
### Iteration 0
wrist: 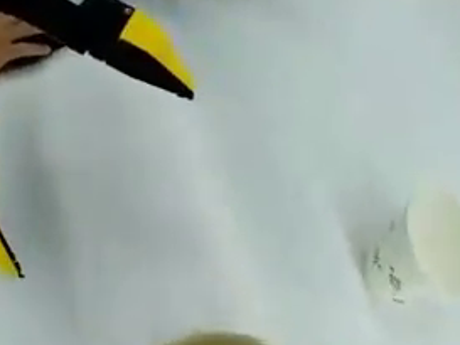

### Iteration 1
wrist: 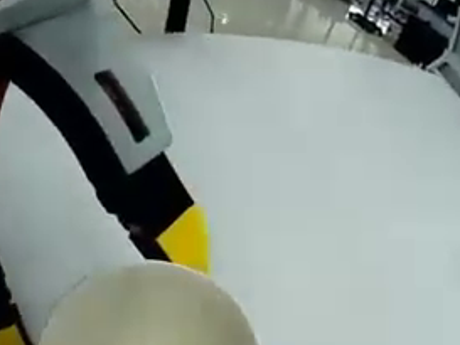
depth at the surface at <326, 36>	301 cm
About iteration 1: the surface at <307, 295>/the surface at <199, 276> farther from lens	the surface at <307, 295>
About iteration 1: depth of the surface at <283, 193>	34 cm
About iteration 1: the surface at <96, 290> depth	9 cm
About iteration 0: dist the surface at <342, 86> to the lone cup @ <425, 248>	22 cm
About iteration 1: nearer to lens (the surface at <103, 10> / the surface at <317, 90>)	the surface at <103, 10>
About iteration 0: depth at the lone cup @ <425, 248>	18 cm
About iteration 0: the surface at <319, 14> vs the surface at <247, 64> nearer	the surface at <247, 64>
